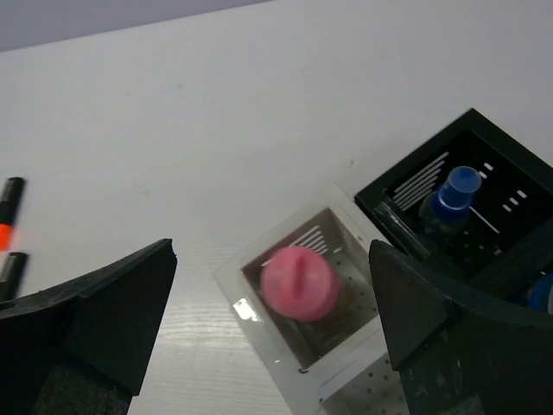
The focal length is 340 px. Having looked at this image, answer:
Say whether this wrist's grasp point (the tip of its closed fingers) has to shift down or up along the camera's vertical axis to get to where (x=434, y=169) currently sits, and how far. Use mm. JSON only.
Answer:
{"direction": "up", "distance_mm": 45}

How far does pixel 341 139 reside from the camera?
397mm

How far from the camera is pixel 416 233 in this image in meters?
0.211

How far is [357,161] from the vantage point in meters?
0.382

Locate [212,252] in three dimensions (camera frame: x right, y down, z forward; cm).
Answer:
(-8.0, 5.3, 37.5)

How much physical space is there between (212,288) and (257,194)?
11.6 centimetres

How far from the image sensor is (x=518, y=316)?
2.69 inches

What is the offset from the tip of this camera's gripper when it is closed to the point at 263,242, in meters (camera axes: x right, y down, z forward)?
(-0.008, 0.006, 0.081)

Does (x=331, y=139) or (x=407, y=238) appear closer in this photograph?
(x=407, y=238)

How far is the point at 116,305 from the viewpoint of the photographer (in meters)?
0.099

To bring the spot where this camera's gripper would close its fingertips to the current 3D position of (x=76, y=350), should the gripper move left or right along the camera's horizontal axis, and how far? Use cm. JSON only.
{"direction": "left", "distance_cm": 4.4}

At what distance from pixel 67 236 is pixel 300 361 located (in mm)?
366

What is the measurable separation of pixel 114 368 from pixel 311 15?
1.678 feet

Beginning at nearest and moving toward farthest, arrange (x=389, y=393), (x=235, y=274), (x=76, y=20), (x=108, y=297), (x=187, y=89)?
1. (x=108, y=297)
2. (x=235, y=274)
3. (x=389, y=393)
4. (x=187, y=89)
5. (x=76, y=20)

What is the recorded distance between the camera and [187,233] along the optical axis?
0.391m

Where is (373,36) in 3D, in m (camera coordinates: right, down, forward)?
(0.119, -0.224, 0.447)

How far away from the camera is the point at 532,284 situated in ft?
0.626

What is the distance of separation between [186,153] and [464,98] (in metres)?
0.341

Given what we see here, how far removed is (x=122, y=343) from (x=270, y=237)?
0.446 feet

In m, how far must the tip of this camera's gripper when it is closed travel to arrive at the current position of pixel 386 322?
0.056

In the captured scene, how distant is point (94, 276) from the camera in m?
0.100

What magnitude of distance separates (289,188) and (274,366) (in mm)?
218

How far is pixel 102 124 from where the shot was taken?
48.8 centimetres

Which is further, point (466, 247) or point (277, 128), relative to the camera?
point (277, 128)

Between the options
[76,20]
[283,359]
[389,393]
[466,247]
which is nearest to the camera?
[283,359]

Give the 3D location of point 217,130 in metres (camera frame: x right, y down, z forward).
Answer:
(-0.087, -0.096, 0.440)

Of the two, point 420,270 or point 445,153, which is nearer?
point 420,270
